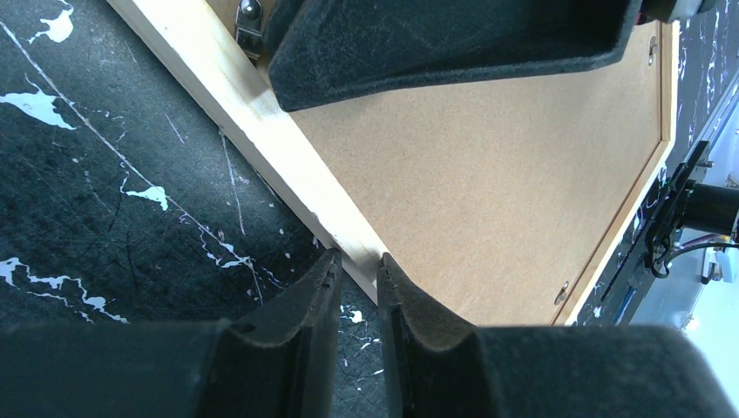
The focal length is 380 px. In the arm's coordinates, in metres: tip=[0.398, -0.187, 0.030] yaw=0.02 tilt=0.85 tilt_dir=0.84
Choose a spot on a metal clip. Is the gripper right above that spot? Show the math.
Metal clip: pixel (247, 35)
Going straight down, the gripper lands at: (356, 257)
Error right in the picture ~ -0.035 m
Error up in the picture ~ 0.078 m
Picture right, in the arm's axes = (cos(yaw), sin(yaw)) = (cos(0.02), sin(0.02)) = (1.000, 0.020)
Picture up, in the arm's axes = (-sin(yaw), cos(yaw)) = (-0.020, 1.000)
Move = error right * picture right + error up * picture up = -0.035 * (1.000, 0.020) + 0.078 * (-0.020, 1.000) = (-0.037, 0.077) m
New position = tip + move = (0.398, -0.187) + (-0.037, 0.077) = (0.361, -0.110) m
Distance to move = sqrt((-0.037)**2 + 0.077**2) = 0.085 m
Lined up (within 0.02 m)? 0.085 >= 0.02, so no
